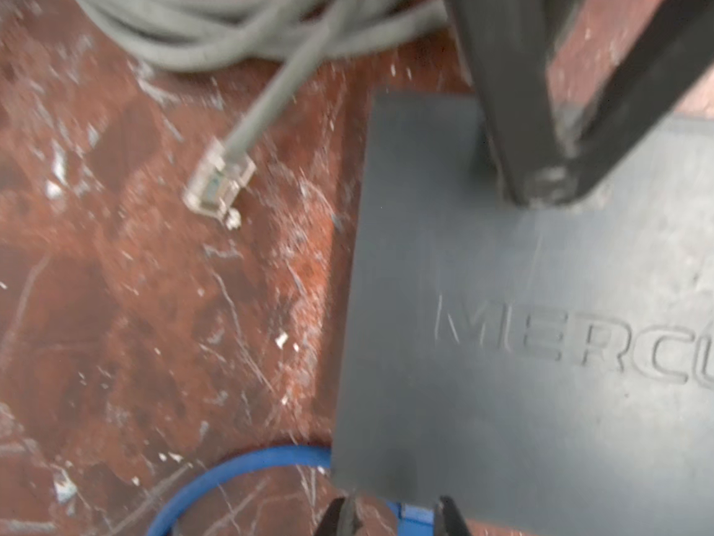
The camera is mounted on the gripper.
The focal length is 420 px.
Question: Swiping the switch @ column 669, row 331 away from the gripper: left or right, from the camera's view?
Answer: right

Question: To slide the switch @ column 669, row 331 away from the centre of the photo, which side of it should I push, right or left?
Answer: left

